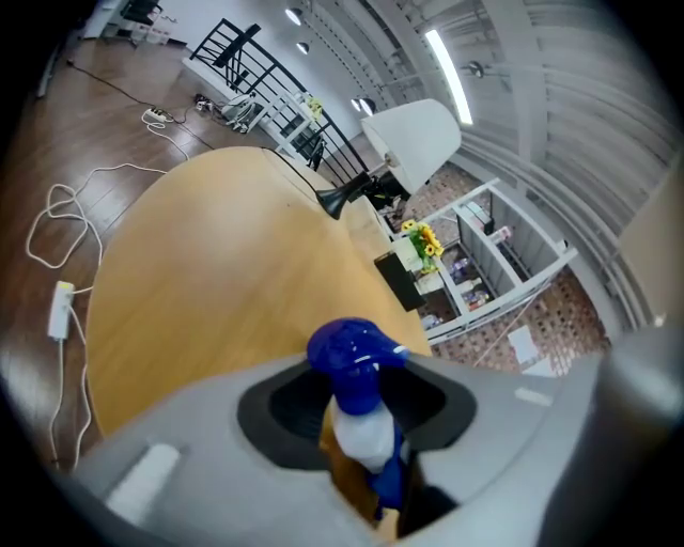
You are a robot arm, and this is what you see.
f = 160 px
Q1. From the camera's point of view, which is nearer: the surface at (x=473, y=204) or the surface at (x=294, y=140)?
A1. The surface at (x=473, y=204).

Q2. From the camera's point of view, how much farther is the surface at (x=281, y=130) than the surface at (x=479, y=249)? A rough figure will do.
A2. 0.83 m.

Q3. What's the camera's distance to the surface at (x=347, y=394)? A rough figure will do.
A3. 0.08 m.

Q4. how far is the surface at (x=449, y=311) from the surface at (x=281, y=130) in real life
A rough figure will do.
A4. 3.44 m.

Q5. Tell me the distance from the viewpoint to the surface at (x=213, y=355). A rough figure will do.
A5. 0.08 m.

